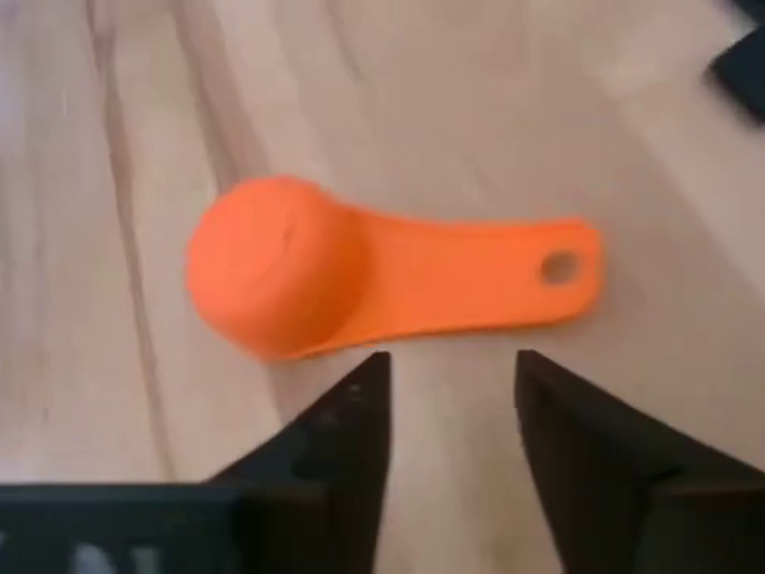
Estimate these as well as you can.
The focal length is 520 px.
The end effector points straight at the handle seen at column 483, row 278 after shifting 13 mm right and 5 mm up.
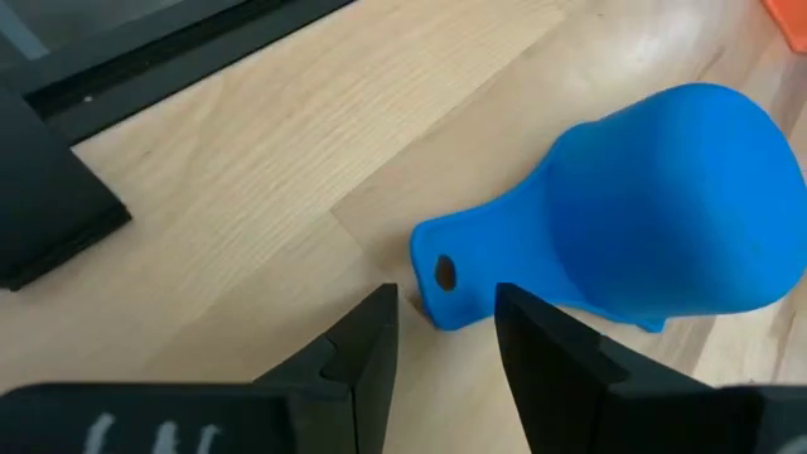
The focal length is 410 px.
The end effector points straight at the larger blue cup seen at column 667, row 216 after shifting 55 mm right and 23 mm up.
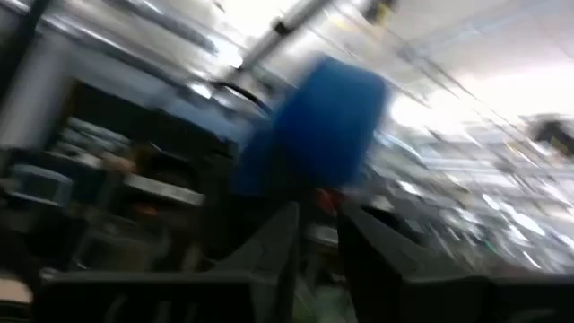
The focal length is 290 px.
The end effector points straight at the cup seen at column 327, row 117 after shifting 10 mm right and 25 mm up.
